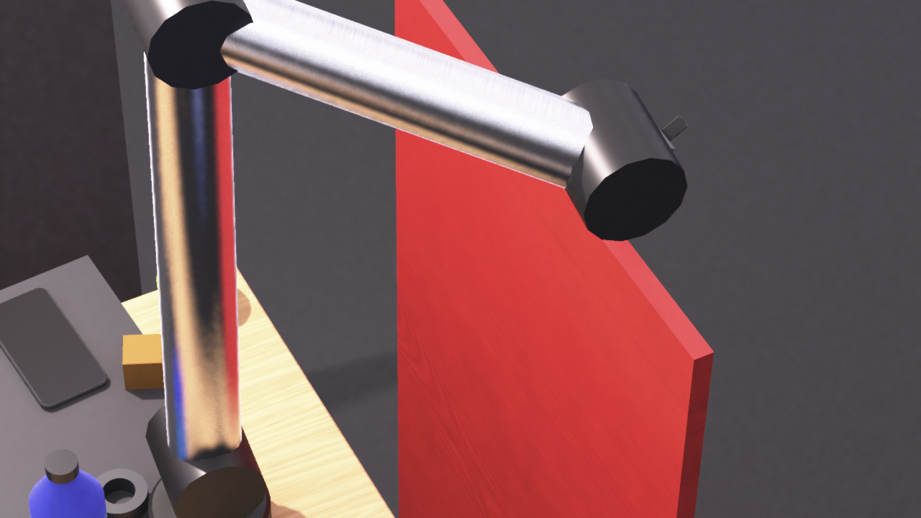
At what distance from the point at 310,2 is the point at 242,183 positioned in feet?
1.292

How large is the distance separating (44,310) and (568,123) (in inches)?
33.15

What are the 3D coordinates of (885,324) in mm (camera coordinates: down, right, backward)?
(88, 569, -3678)

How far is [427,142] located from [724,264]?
1.043 m

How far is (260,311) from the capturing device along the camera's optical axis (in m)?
2.826

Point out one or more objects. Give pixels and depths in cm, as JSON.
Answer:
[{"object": "block", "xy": [142, 362], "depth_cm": 272.4}]

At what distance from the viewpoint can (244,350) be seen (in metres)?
2.789

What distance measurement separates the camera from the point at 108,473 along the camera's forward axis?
104.41 inches

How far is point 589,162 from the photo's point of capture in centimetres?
215.0

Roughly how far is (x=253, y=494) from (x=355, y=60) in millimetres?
561

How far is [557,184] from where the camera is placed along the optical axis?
2.190 m

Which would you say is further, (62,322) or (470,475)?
(470,475)

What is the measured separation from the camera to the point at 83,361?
9.070 feet

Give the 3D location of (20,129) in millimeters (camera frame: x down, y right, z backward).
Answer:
(-146, -495, -3086)

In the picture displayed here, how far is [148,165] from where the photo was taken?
387.2cm

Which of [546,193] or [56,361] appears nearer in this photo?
[546,193]

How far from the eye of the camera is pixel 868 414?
3569 millimetres

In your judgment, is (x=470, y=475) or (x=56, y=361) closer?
(x=56, y=361)
